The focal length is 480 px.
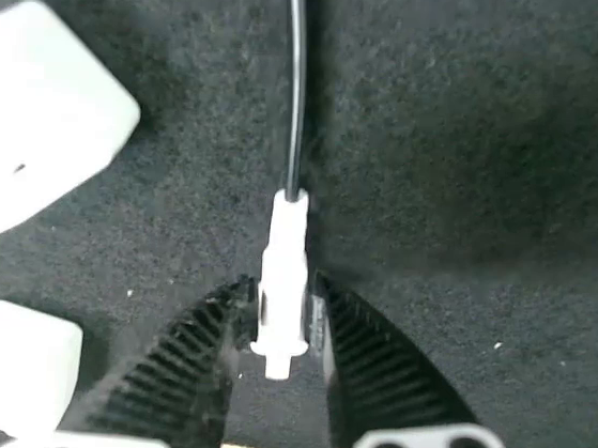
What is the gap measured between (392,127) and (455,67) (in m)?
0.016

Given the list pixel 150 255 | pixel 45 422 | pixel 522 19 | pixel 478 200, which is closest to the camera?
pixel 522 19

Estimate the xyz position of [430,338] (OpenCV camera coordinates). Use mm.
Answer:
(38, 33, 142)

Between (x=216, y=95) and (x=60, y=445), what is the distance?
69 mm

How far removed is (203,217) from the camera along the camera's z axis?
12.1 centimetres

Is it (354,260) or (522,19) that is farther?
(354,260)

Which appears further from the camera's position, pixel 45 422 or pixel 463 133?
pixel 45 422

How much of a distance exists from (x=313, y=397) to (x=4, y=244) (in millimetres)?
110

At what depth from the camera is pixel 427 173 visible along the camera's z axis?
107mm

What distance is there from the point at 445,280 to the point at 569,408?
2.84 inches

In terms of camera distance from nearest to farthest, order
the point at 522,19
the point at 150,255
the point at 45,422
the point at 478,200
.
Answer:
the point at 522,19
the point at 478,200
the point at 150,255
the point at 45,422

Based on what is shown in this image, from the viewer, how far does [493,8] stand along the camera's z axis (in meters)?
0.084

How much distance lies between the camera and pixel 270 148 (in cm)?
10.7

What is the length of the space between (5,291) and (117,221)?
0.053m

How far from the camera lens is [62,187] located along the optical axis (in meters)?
0.099

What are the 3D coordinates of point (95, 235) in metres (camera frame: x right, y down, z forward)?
(-0.054, 0.003, 0.129)

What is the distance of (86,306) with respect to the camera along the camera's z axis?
0.149 meters

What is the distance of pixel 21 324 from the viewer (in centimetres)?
14.9

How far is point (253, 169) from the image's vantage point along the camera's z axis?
0.111 metres

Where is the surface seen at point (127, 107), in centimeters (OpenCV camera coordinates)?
(-3.5, -2.4, 10.0)

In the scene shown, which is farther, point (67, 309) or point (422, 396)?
point (67, 309)

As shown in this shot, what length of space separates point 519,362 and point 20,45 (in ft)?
0.484

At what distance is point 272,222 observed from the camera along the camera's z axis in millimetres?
117
